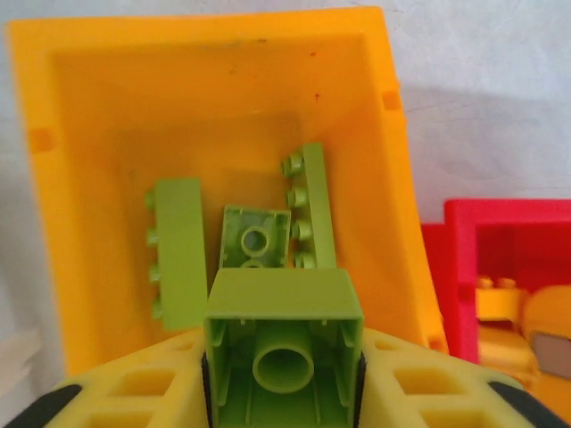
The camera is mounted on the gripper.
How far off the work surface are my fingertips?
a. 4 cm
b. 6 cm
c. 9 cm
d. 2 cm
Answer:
c
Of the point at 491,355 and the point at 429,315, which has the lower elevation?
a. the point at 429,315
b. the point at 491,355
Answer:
b
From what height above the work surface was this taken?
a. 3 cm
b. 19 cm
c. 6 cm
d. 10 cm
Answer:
b
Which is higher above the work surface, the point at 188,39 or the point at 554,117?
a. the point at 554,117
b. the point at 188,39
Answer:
b
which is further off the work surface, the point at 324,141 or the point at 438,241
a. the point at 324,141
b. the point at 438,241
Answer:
b
